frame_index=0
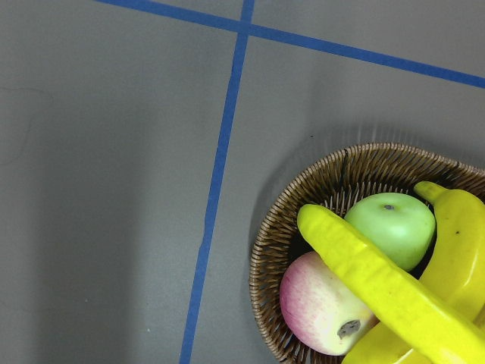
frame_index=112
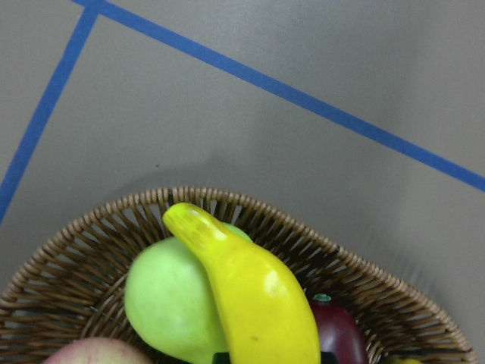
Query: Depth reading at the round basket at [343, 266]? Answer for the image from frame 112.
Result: 0.219 metres
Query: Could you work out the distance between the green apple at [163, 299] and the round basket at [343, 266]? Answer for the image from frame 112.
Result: 0.113 metres
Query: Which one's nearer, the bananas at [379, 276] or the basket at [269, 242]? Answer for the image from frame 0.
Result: the bananas
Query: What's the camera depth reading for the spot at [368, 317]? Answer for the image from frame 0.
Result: 0.271 metres
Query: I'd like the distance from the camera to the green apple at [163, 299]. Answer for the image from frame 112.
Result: 0.170 metres
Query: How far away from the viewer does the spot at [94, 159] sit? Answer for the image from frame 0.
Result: 0.310 metres
